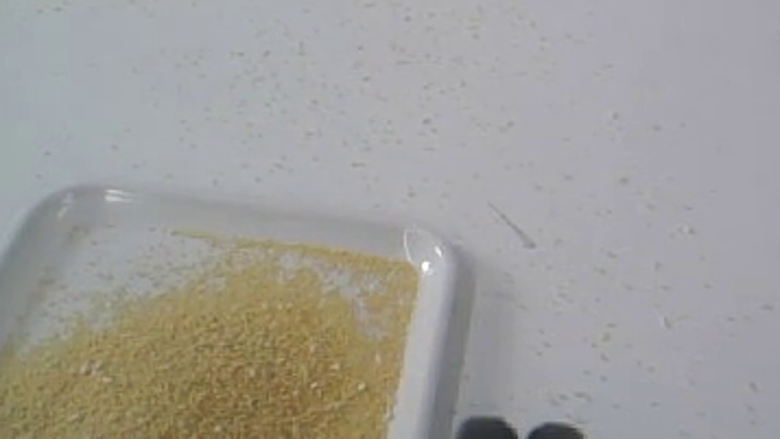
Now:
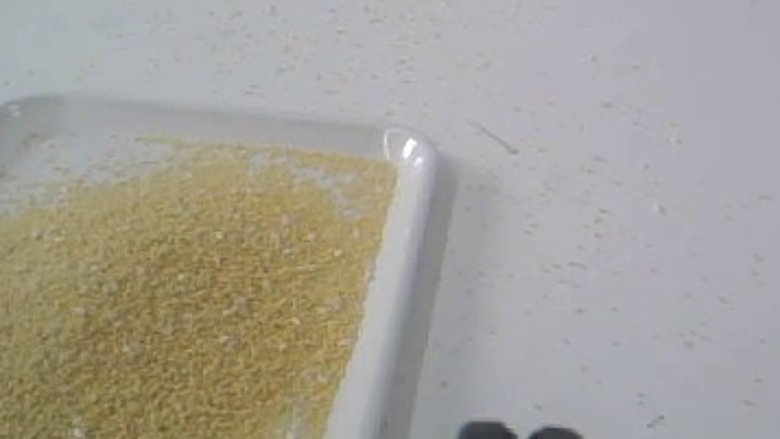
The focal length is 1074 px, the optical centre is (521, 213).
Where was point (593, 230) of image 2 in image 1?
[601, 351]
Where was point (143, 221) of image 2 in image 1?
[181, 350]
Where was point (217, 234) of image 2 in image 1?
[250, 370]
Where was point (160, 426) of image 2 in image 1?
out of view
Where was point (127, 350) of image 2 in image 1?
out of view
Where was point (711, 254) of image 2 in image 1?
[711, 383]
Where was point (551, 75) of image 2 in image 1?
[573, 139]
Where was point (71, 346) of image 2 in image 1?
out of view
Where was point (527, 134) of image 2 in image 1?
[545, 221]
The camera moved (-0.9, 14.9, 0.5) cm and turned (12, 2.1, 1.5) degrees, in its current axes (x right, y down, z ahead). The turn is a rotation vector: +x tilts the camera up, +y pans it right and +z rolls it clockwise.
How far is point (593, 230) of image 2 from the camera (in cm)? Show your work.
Match in image 1: (601, 351)
Lens distortion: small
With the camera's turn undone = (601, 351) rotated by (-12, -2.1, -1.5) degrees = (571, 587)
Parallax in y = 587 - 230 = 357 px
Pixels from centre = 587 - 213 = 374 px
Depth = (focal length * move down - pixels from centre * move ahead) / parallax = (1074 * 14.9 - 374 * 0.5) / 357 = (16002.6 - 187) / 357 = 15815.6 / 357 = 44.3 cm
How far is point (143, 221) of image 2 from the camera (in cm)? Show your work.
Match in image 1: (181, 350)
Lens distortion: small
With the camera's turn undone = (181, 350) rotated by (-12, -2.1, -1.5) degrees = (125, 602)
Parallax in y = 602 - 221 = 381 px
Pixels from centre = 602 - 213 = 389 px
Depth = (focal length * move down - pixels from centre * move ahead) / parallax = (1074 * 14.9 - 389 * 0.5) / 381 = (16002.6 - 194.5) / 381 = 15808.1 / 381 = 41.5 cm
